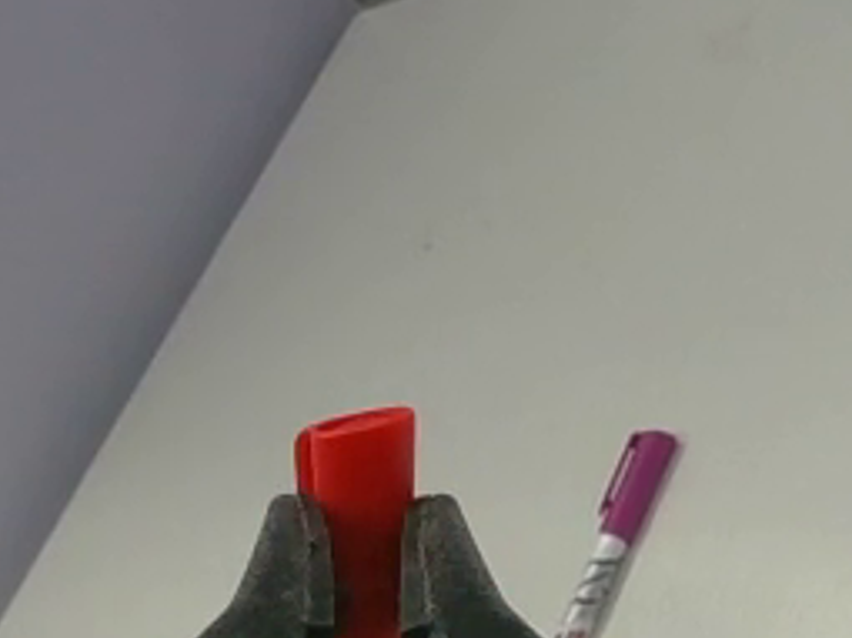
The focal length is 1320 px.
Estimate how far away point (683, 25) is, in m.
0.602
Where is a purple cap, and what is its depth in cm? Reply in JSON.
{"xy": [646, 452], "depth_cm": 44.7}
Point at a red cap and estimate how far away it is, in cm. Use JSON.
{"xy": [349, 459], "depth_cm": 13.9}
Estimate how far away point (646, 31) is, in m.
0.623
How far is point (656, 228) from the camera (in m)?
0.529
